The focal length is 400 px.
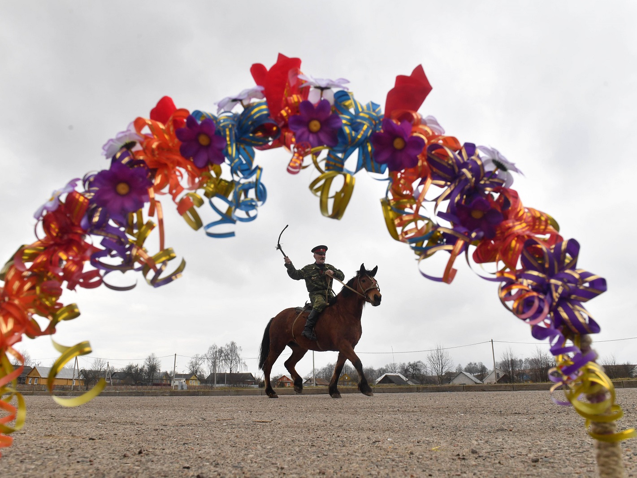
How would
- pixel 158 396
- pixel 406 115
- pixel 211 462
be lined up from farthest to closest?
pixel 158 396, pixel 211 462, pixel 406 115

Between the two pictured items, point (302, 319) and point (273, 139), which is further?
point (302, 319)

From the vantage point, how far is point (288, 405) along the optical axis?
5809mm

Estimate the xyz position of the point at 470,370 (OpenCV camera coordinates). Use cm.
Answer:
(2589, 2225, 6870)

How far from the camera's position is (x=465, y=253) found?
1.68m

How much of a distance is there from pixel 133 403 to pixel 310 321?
11.2 ft

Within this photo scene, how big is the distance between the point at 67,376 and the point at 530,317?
54866 millimetres

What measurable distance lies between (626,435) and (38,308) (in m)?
2.14

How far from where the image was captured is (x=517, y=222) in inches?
64.4

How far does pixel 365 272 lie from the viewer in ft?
20.8

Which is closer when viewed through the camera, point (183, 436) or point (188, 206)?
point (188, 206)

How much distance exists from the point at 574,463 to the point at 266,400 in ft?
19.5

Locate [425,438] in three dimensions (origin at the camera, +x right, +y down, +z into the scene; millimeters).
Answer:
(728, 1364, 2755)

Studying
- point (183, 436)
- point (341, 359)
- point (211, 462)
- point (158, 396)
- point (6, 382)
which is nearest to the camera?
point (6, 382)

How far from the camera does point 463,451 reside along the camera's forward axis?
237 cm

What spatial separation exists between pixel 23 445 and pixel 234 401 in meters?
4.91

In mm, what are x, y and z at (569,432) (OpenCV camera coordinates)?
(1819, 1400, 2953)

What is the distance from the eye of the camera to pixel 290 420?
3845 mm

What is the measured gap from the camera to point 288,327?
7.89 meters

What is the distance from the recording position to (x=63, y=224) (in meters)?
1.62

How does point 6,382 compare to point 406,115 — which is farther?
point 406,115

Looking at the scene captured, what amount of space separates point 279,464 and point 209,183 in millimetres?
1489

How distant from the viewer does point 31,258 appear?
1580 mm
